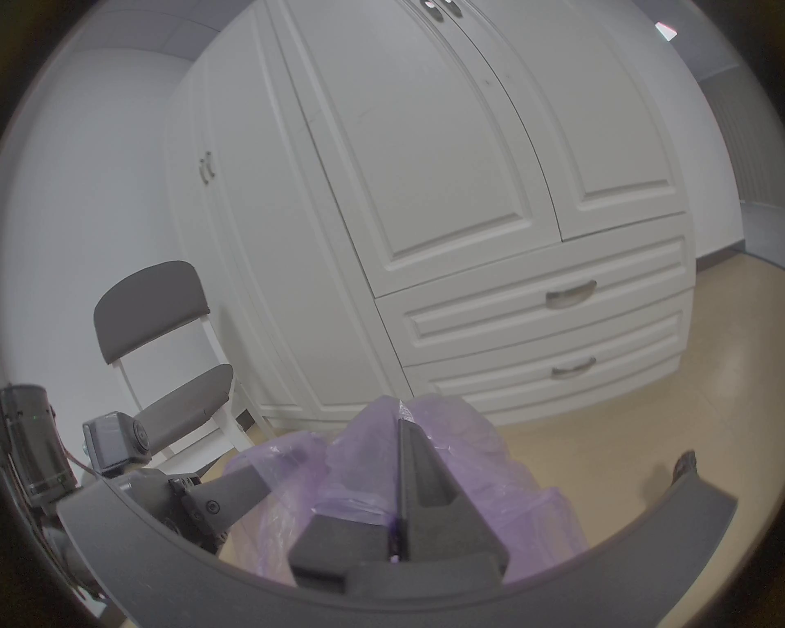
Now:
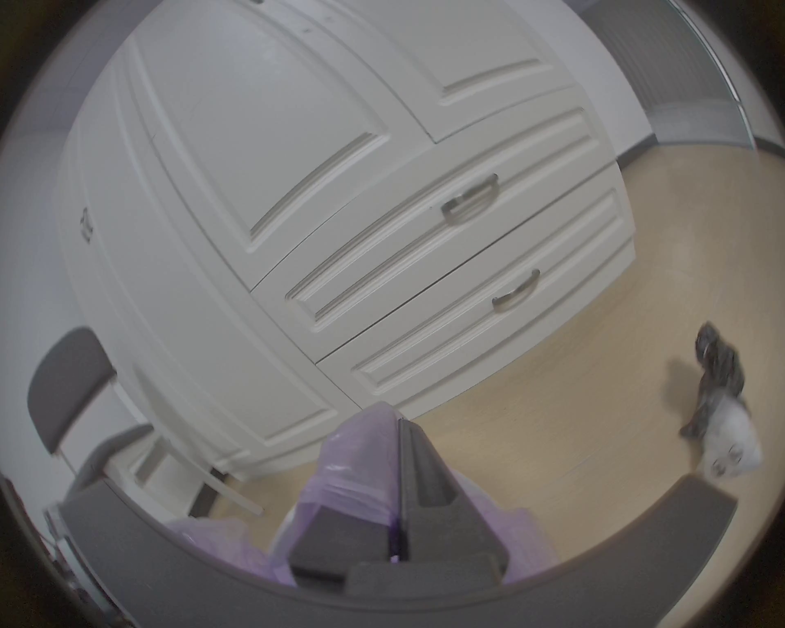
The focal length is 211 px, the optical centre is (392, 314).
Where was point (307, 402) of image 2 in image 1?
[379, 391]
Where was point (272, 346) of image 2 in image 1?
[373, 342]
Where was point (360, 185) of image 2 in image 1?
[495, 255]
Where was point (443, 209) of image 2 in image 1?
[547, 295]
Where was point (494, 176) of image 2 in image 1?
[594, 282]
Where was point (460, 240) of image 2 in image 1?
[549, 320]
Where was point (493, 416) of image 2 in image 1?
[517, 454]
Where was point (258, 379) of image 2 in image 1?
[347, 361]
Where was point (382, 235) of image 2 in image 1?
[496, 298]
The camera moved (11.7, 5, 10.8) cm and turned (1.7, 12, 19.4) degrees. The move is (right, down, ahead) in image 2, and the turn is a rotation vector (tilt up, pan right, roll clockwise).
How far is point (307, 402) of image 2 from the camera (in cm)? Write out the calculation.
Match in image 1: (379, 391)
Lens distortion: too large to triangulate
Estimated depth ≈ 43.7 cm
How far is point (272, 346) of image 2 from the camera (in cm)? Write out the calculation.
Match in image 1: (373, 342)
Lens distortion: too large to triangulate
Estimated depth ≈ 38.0 cm
